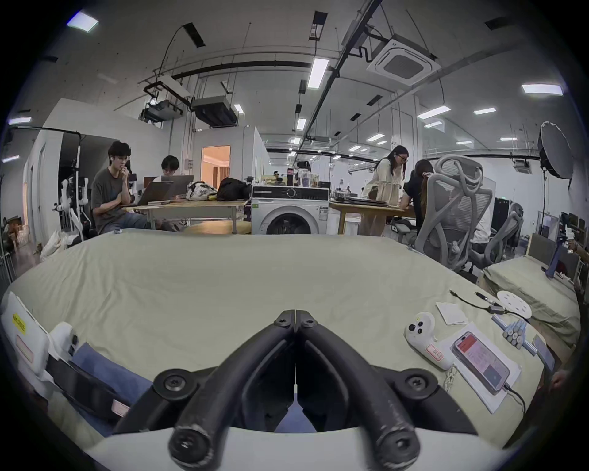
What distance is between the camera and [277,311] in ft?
1.138

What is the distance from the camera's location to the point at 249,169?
564.9 centimetres

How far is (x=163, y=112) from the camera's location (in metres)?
3.396

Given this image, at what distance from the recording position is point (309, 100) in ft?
18.822

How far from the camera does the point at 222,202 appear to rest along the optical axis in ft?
3.498

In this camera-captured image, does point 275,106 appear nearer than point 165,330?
No

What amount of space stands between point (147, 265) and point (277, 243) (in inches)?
22.32

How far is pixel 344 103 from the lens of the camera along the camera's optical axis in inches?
229.79

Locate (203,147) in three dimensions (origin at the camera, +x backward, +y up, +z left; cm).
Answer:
(-513.4, 314.6, 323.0)

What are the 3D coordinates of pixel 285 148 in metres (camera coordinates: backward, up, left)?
(-7.187, 3.884, 0.385)

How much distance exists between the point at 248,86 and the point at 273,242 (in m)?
6.950

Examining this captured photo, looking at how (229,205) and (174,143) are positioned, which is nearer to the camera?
(229,205)

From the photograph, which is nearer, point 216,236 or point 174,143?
point 216,236

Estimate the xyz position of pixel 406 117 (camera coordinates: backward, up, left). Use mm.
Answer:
(-4520, 4304, -4087)

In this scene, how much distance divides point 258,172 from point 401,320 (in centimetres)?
681.6

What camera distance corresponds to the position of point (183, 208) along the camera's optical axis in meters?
1.057

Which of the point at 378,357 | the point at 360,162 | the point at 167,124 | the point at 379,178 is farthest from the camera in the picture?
the point at 360,162

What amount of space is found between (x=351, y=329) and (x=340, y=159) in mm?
8043

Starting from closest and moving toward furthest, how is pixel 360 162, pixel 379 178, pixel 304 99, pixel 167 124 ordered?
pixel 379 178
pixel 167 124
pixel 304 99
pixel 360 162

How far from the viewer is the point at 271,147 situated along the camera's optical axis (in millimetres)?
7268

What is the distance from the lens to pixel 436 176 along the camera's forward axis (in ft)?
2.354

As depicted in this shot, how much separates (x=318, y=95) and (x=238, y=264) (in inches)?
300.02

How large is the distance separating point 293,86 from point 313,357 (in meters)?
7.505
